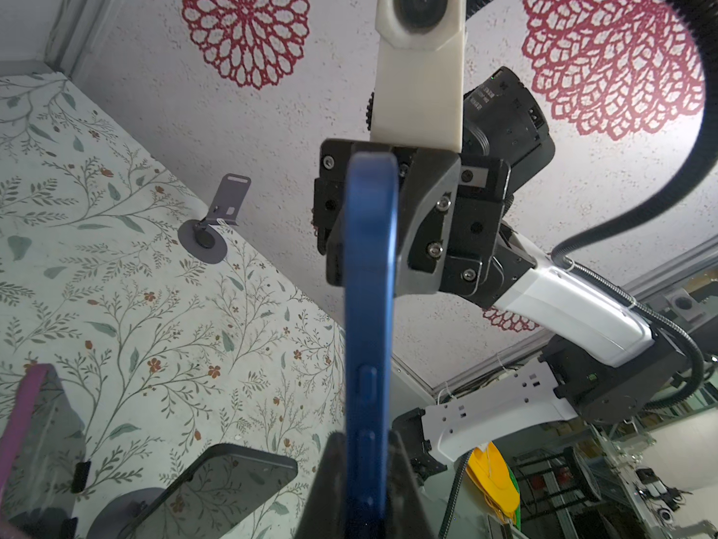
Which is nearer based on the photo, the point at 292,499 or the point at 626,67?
the point at 292,499

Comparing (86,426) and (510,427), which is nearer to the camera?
(86,426)

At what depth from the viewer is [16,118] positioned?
435 millimetres

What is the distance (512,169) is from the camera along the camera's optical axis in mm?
229

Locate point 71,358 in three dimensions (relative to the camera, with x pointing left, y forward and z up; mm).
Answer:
(297, 345, -86)

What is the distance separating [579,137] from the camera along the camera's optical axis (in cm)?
55.8

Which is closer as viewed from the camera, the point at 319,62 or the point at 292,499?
the point at 292,499

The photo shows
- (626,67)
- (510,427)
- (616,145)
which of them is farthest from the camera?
(616,145)

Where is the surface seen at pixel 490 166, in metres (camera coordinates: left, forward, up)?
(-0.068, 0.166, 0.050)

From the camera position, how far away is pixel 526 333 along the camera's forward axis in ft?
2.575

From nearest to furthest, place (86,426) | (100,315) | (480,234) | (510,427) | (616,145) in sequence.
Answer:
(480,234), (86,426), (100,315), (510,427), (616,145)

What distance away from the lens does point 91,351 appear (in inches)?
14.27

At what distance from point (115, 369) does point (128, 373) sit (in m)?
0.014

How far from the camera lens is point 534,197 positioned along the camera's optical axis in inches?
24.21

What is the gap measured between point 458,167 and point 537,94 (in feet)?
1.684

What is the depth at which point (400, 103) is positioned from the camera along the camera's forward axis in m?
0.162

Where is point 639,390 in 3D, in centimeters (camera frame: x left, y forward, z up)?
(-30.0, 34.4, -12.0)

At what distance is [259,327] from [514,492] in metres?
0.859

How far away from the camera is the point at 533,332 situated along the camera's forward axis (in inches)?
30.70

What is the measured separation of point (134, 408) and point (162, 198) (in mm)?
322

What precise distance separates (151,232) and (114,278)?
0.328ft

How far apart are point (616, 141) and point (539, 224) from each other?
176 mm

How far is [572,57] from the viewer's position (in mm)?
503
